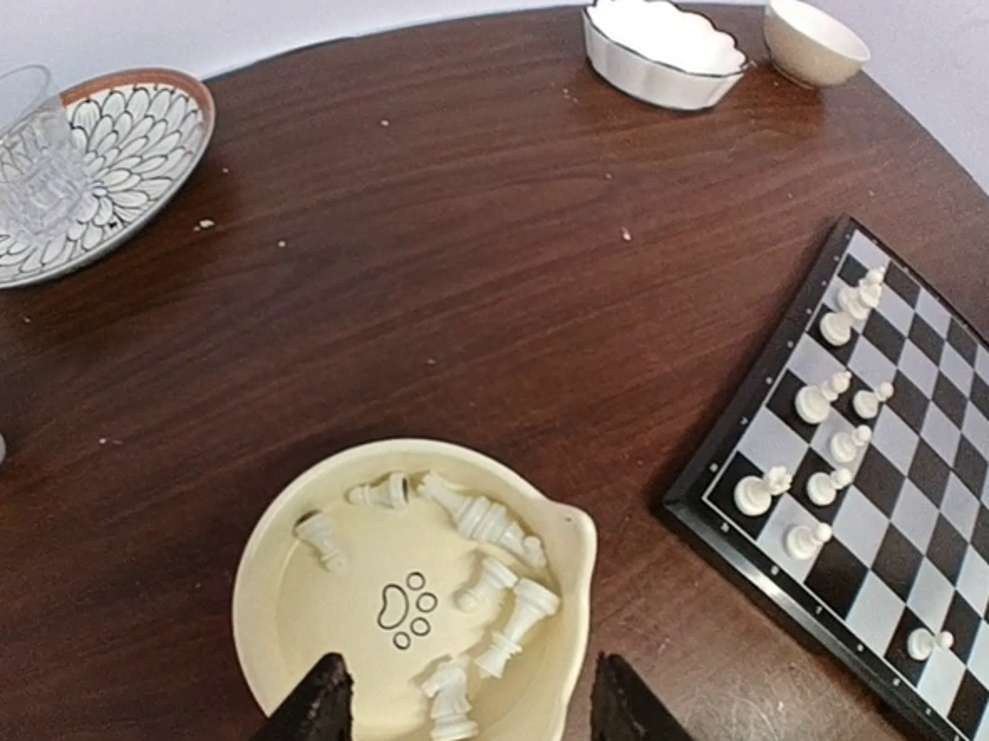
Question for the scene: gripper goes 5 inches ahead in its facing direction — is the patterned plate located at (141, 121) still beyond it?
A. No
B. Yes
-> B. Yes
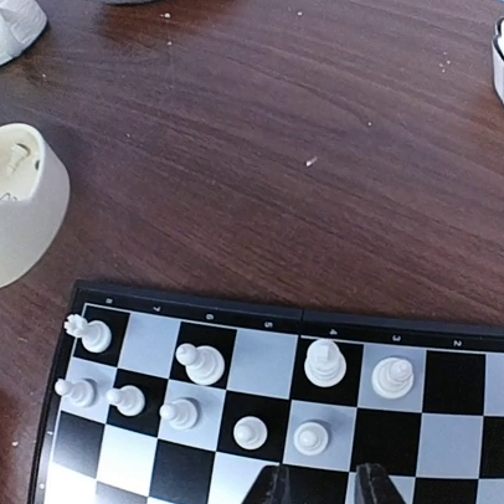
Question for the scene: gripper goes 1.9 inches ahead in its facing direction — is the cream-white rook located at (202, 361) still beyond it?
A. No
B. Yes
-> B. Yes
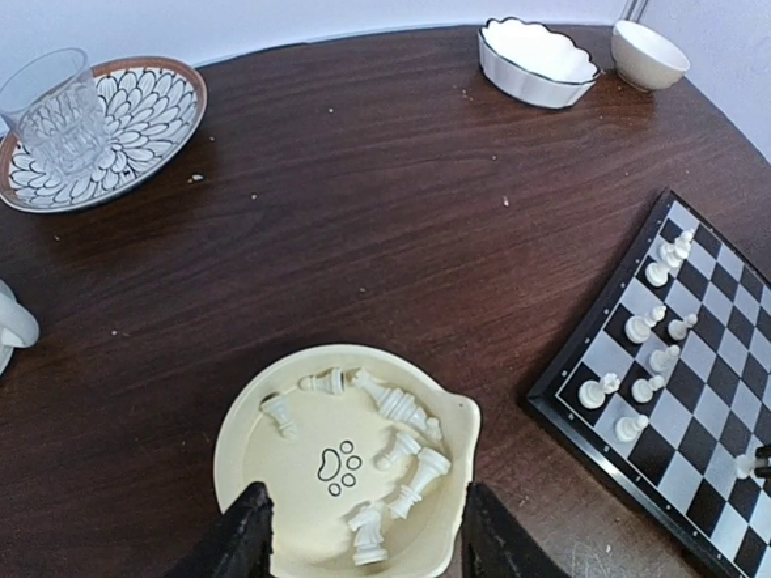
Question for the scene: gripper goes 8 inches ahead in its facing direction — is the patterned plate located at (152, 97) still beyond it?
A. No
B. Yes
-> B. Yes
